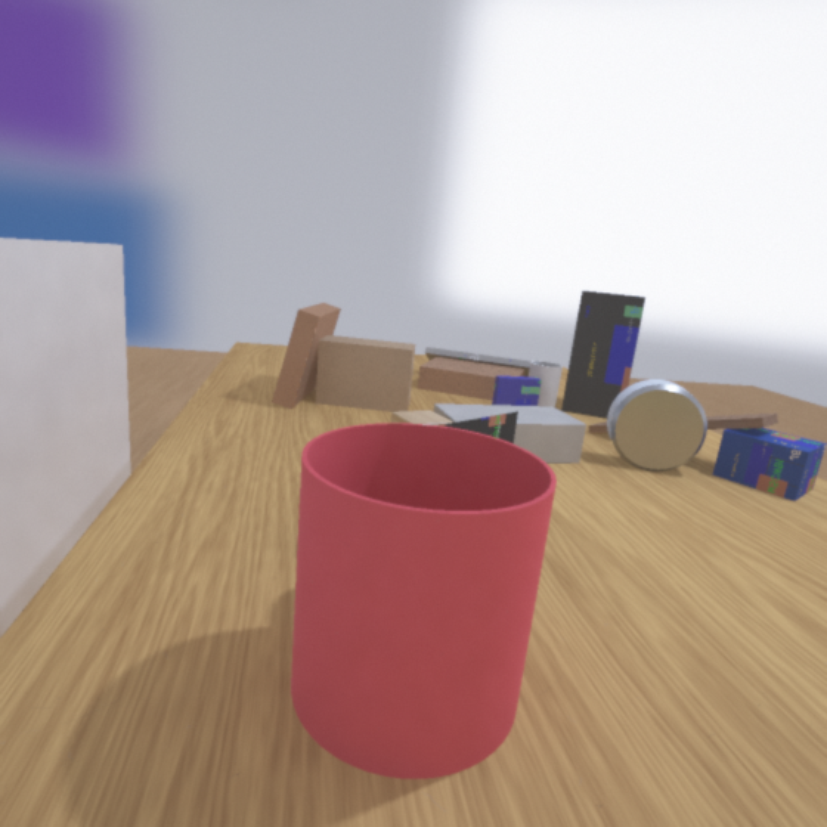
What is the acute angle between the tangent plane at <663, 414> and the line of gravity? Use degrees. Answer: 0
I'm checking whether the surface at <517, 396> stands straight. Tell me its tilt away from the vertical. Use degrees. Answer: 0
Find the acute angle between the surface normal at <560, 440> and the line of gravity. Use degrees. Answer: 90
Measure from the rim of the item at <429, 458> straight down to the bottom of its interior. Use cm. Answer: 10
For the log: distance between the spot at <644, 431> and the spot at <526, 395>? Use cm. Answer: 21
